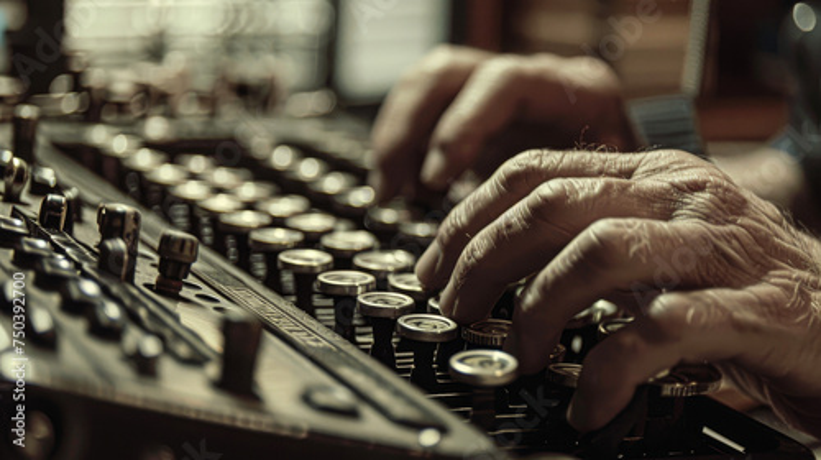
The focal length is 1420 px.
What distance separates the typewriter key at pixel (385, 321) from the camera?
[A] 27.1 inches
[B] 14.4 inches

[B]

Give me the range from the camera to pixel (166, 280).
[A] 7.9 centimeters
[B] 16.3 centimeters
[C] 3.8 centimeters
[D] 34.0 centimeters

[D]

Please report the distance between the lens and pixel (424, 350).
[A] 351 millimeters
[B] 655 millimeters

[A]

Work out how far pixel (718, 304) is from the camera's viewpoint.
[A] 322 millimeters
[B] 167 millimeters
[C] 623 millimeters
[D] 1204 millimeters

[A]

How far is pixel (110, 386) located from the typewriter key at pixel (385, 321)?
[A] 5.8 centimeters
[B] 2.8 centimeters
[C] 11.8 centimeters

[C]

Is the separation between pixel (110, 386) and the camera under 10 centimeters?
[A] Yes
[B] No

[B]

